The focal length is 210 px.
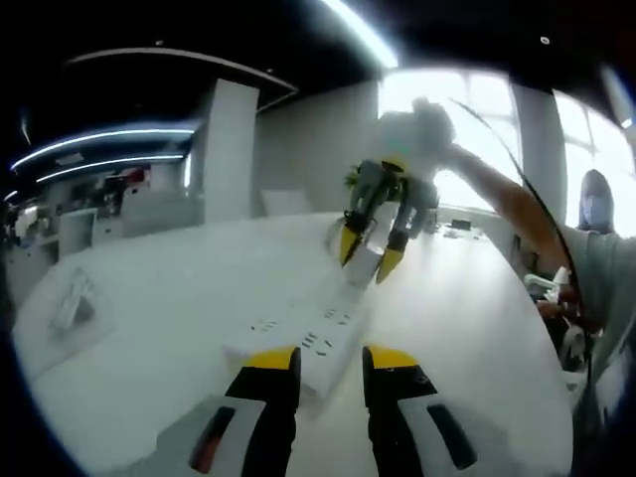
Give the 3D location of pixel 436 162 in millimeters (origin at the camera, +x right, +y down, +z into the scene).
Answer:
(105, -84, 167)

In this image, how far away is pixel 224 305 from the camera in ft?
0.785

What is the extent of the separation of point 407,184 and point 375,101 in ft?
8.562

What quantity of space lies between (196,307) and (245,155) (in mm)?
2982

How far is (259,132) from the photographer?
315.4 centimetres

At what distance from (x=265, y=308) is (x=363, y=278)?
0.124 m

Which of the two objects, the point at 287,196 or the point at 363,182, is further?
the point at 287,196

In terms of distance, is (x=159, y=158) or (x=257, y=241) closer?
(x=257, y=241)

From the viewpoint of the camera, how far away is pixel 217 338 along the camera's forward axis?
17.8 centimetres

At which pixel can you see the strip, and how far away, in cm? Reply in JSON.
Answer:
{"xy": [328, 333], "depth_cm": 17.0}

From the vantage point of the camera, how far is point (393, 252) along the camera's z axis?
0.229m

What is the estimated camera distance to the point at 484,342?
0.578 feet

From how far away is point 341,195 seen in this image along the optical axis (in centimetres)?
259.9

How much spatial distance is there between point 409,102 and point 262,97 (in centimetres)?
361.4

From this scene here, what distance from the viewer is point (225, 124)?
223.7 cm

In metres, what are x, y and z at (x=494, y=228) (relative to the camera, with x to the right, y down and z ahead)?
(1.777, -0.246, 1.698)

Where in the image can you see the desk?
(149,328)

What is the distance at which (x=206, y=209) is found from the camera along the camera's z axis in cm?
236.3

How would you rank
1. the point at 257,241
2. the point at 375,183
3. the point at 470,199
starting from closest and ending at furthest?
the point at 375,183
the point at 257,241
the point at 470,199
